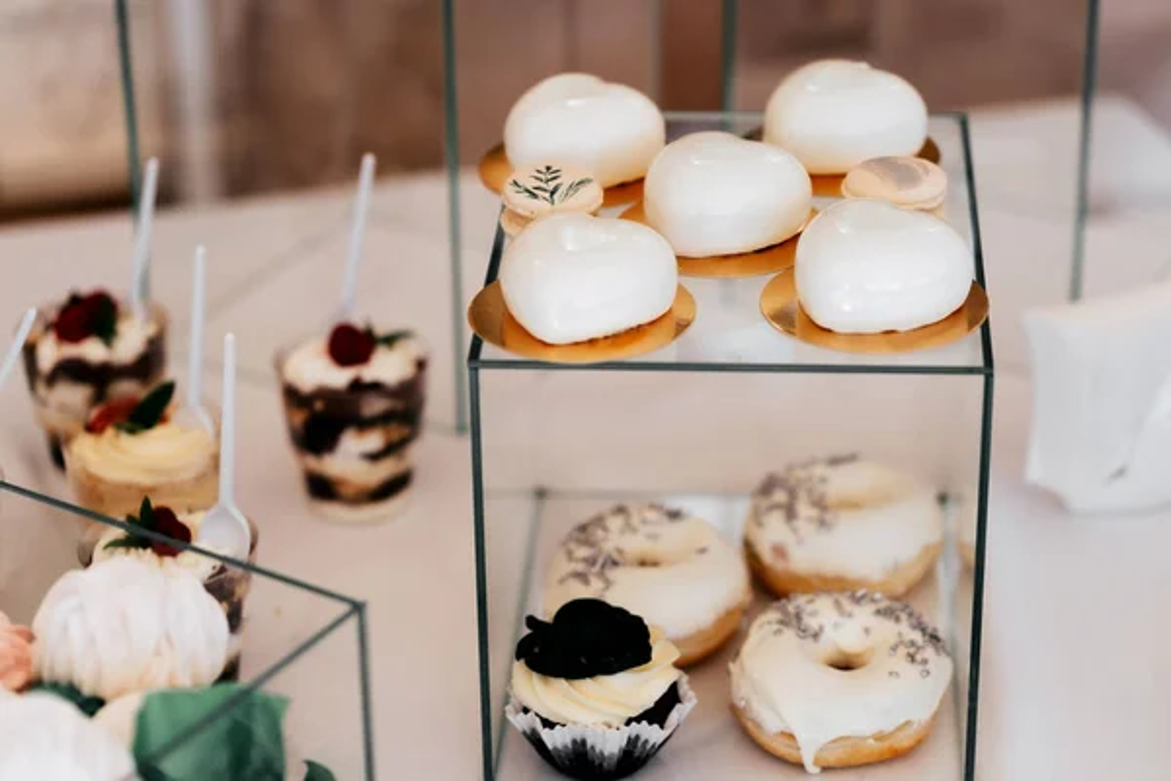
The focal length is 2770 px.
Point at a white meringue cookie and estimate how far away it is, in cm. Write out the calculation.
Location: (129, 629)
Endpoints: (34, 629), (227, 631)
Span in the image = √((227 - 34)² + (631 - 629)²) = 193 px
Actual span ≈ 6.9 cm
Distance = focal length × actual span / span in the image = 2770 × 6.9 / 193 = 99.0 cm
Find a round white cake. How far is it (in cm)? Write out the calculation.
Location: (725, 194)
Endpoints: (645, 194), (812, 196)
Span in the image = √((812 - 645)² + (196 - 194)²) = 167 px
Actual span ≈ 6.6 cm
Distance = focal length × actual span / span in the image = 2770 × 6.6 / 167 = 109.5 cm
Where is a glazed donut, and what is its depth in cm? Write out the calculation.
Location: (840, 680)
Endpoints: (732, 690), (951, 668)
Span in the image = √((951 - 732)² + (690 - 668)²) = 220 px
Actual span ≈ 8.9 cm
Distance = focal length × actual span / span in the image = 2770 × 8.9 / 220 = 112.1 cm
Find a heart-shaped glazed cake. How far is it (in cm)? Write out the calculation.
Location: (586, 278)
Endpoints: (500, 282), (678, 272)
Span in the image = √((678 - 500)² + (282 - 272)²) = 178 px
Actual span ≈ 6.7 cm
Distance = focal length × actual span / span in the image = 2770 × 6.7 / 178 = 104.3 cm
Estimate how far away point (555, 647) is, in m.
1.103
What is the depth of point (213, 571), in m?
1.002
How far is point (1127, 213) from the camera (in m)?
1.599
